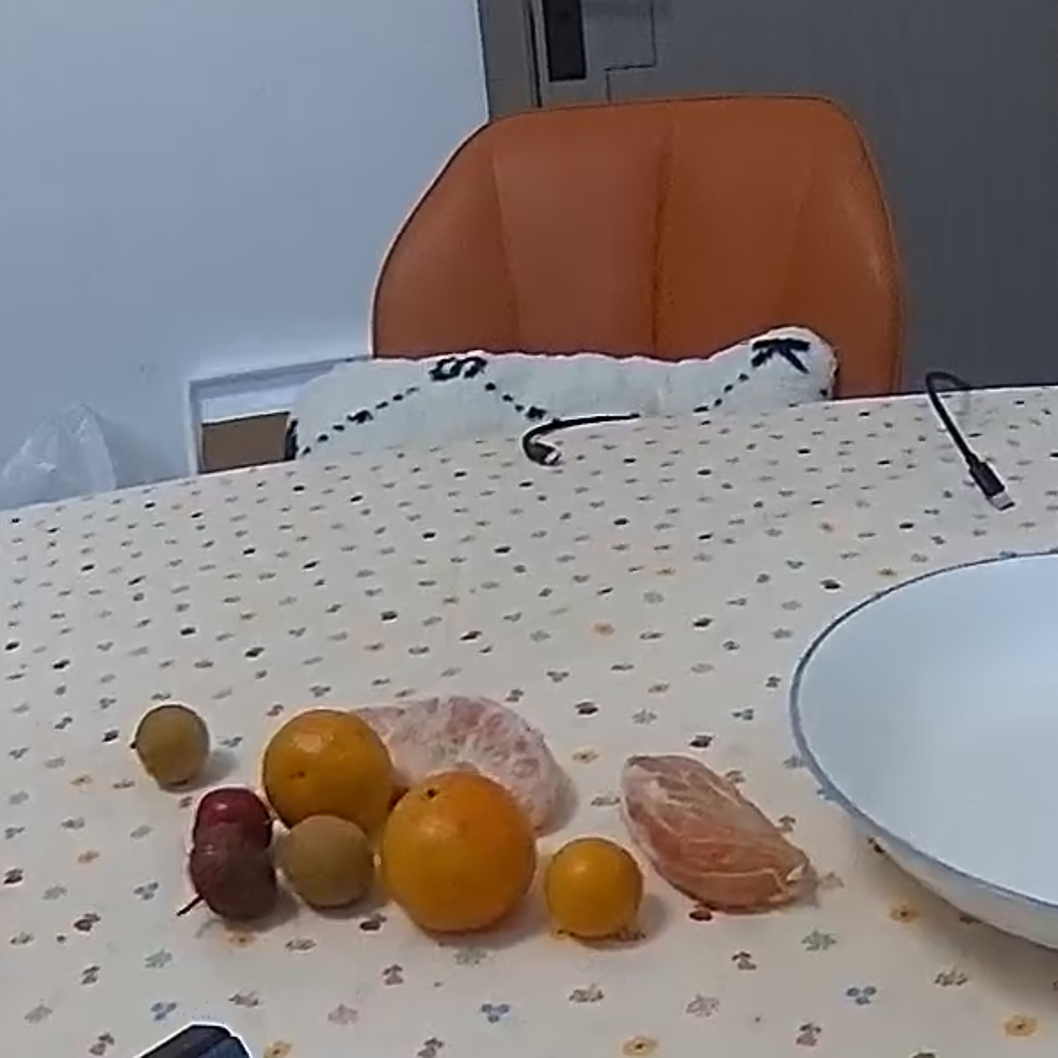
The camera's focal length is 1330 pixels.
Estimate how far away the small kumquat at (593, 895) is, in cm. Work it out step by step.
Actual span ≈ 2.8 cm
Edge pixels: (593, 836), (593, 945)
Span in the image = 945 - 836 = 109 px
Depth = focal length · actual span / span in the image = 1330 · 2.8 / 109 = 34.2 cm
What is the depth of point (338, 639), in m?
0.520
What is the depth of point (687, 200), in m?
1.123
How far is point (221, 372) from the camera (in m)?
1.876
